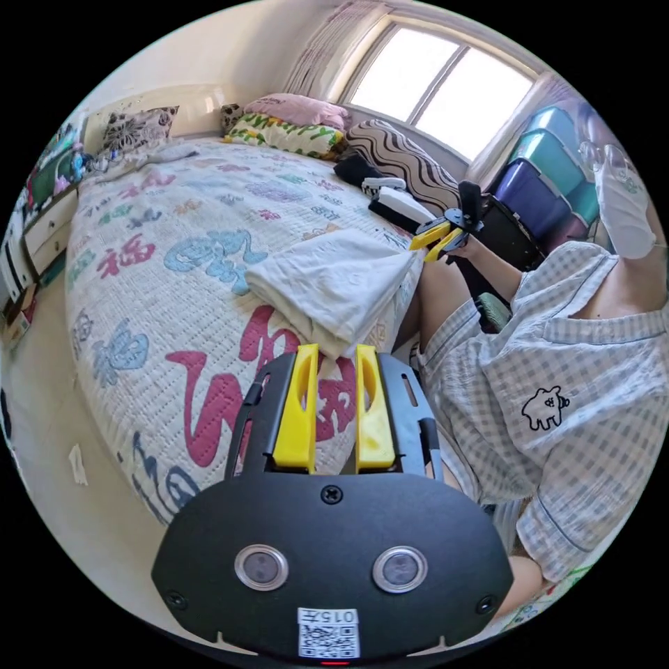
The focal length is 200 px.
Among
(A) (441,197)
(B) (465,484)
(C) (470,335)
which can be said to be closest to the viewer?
(B) (465,484)

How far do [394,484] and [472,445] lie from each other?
34.0cm

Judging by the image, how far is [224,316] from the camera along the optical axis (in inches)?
7.86

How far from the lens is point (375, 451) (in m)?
0.063

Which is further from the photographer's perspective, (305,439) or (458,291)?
(458,291)

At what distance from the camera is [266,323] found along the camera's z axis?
0.214 metres

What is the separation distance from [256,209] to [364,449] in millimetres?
467

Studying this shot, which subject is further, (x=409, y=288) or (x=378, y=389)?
(x=409, y=288)

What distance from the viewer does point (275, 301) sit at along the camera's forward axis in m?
0.225

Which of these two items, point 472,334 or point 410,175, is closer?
point 472,334

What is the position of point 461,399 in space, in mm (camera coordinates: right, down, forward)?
(242, 113, 326)

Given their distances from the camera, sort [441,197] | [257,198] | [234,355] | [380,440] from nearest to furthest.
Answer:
[380,440] < [234,355] < [257,198] < [441,197]

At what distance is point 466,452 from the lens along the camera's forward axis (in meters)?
0.267

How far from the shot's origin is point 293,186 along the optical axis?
0.489 metres

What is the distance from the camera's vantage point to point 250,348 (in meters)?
0.185

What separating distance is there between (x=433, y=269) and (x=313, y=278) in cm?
50.9

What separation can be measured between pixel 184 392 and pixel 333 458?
155 millimetres

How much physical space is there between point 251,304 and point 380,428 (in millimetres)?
214

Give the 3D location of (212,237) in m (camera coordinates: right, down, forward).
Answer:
(-0.217, -0.182, 0.272)

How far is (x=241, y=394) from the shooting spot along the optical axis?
0.507 feet

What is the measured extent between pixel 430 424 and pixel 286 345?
0.527ft

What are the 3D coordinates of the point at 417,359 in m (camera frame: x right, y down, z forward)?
(0.242, 0.053, 0.563)

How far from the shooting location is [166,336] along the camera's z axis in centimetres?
15.8
